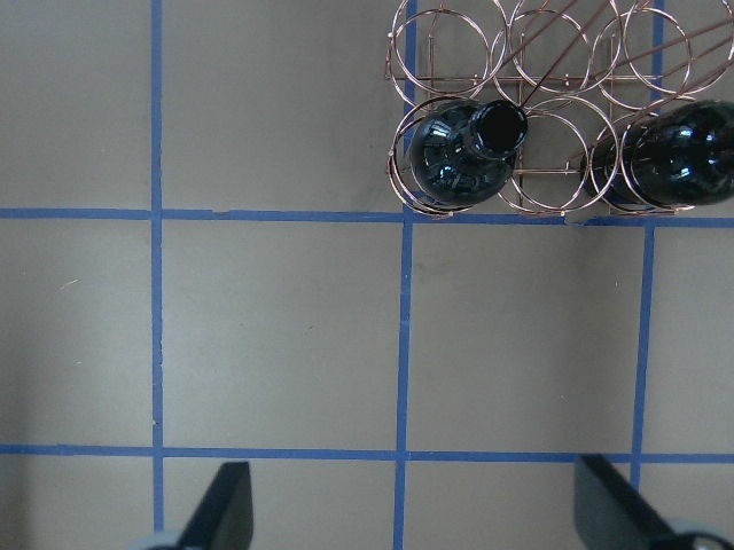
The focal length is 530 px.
Camera frame question: should the TCP go up or down to point at the bottle at pixel (465, 143)?
A) down B) up
B
how far forward must the claw go to be level with the bottle at pixel (465, 143)
A) 3.1in B) 5.6in
B
L/R offset to the bottle at pixel (465, 143) from the tips?
A) right: 1.6in B) left: 1.6in
A
